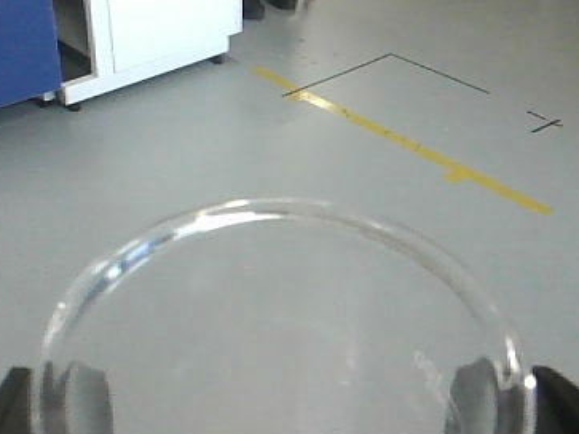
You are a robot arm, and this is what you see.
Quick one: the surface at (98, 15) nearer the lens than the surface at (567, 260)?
no
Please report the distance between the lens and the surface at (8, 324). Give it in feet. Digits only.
5.2
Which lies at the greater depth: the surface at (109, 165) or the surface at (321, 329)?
surface at (109, 165)
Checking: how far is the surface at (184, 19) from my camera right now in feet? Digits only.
8.0
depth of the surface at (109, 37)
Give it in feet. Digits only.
7.5
